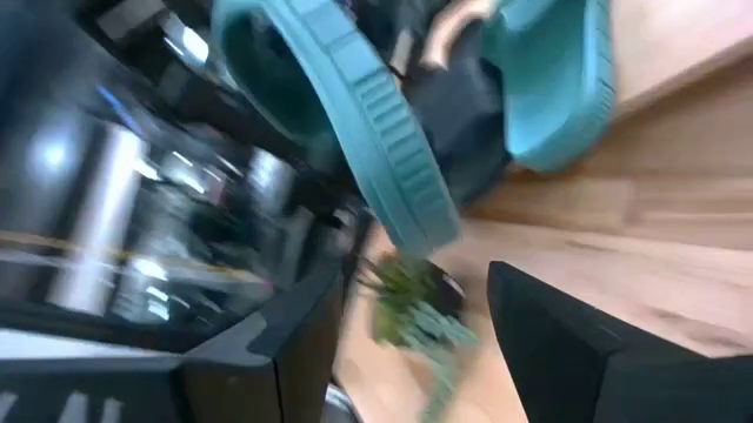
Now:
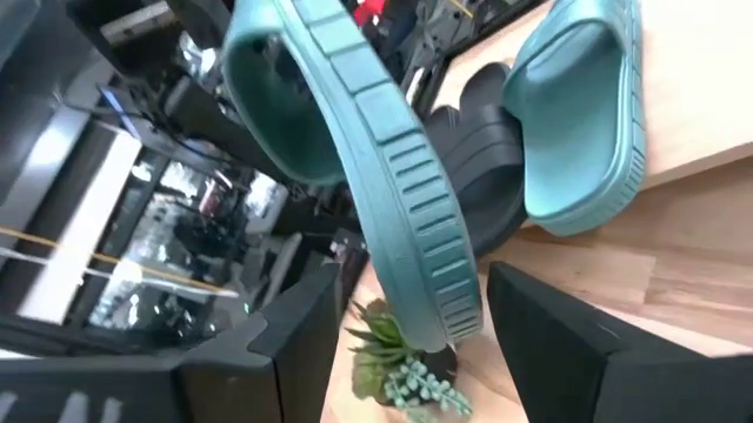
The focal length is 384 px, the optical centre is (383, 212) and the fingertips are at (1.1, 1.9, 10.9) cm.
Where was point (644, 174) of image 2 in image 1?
[612, 105]
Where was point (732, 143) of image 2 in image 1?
[686, 67]
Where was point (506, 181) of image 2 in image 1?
[490, 128]
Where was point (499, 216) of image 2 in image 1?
[486, 163]
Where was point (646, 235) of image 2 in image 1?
[622, 164]
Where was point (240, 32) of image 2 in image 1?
[227, 6]
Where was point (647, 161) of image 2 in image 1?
[616, 93]
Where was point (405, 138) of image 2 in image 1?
[374, 77]
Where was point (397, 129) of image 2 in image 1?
[366, 72]
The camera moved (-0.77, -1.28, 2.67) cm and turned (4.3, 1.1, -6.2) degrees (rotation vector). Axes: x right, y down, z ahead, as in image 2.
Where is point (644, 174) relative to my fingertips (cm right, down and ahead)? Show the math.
In image 1: (612, 105)
Lens distortion: small
With the camera's turn undone = (612, 105) rotated by (-4.3, -1.1, 6.2) degrees = (607, 161)
Shift in x = 607 − 644 = -37 px
Pixels from centre = 607 − 383 = 224 px
Depth = (focal length × move right − pixels from centre × move ahead) ÷ shift = (384 × (-0.77) − 224 × 2.67) ÷ (-37) = (-295.68 − 598.08) ÷ (-37) = -893.76 ÷ (-37) = 24.2 cm
Right of the camera ≈ 16.6 cm
Down from the camera ≈ -2.4 cm
Offset = (right, down, depth) − fingertips = (16.6, -2.4, 24.2) − (1.1, 1.9, 10.9) = (15.5, -4.3, 13.3) cm
Between the fingers? no
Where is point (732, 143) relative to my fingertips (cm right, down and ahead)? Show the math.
In image 1: (686, 67)
Lens distortion: small
With the camera's turn undone = (686, 67) rotated by (-4.3, -1.1, 6.2) degrees = (680, 132)
Shift in x = 680 − 732 = -52 px
Pixels from centre = 680 − 383 = 297 px
Depth = (focal length × move right − pixels from centre × move ahead) ÷ shift = (384 × (-0.77) − 297 × 2.67) ÷ (-52) = (-295.68 − 792.99) ÷ (-52) = -1088.67 ÷ (-52) = 20.9 cm
Right of the camera ≈ 19.2 cm
Down from the camera ≈ -3.8 cm
Offset = (right, down, depth) − fingertips = (19.2, -3.8, 20.9) − (1.1, 1.9, 10.9) = (18.1, -5.7, 10.0) cm
Between the fingers? no
